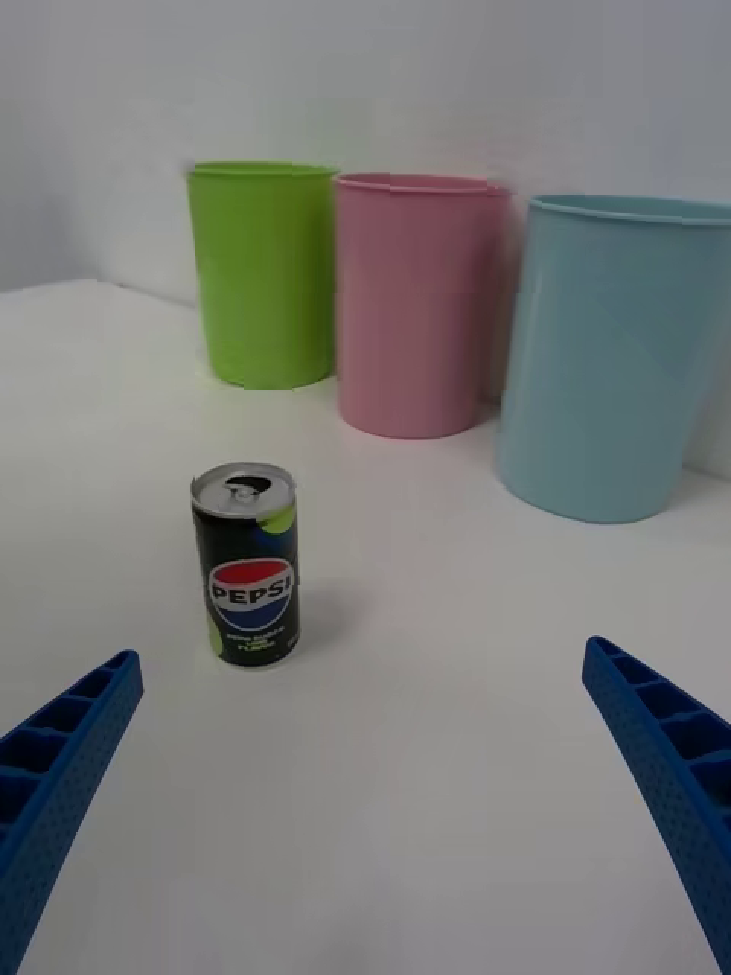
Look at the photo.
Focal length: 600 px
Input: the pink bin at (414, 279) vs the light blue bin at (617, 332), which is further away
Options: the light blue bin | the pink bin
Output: the pink bin
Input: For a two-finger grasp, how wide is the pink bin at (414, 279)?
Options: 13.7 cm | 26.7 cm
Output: 13.7 cm
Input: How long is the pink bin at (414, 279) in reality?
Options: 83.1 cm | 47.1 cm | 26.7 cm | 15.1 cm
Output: 26.7 cm
